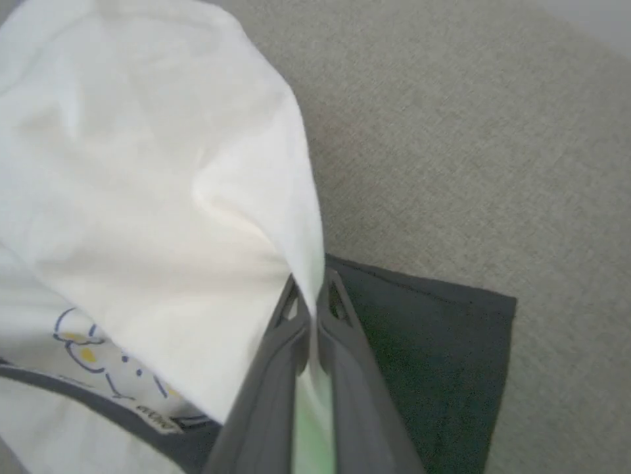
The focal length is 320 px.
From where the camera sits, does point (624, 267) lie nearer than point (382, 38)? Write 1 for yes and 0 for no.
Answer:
1
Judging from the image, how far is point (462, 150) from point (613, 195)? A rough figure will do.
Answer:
About 0.08 meters.
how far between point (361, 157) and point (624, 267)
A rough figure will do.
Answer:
About 0.14 meters.
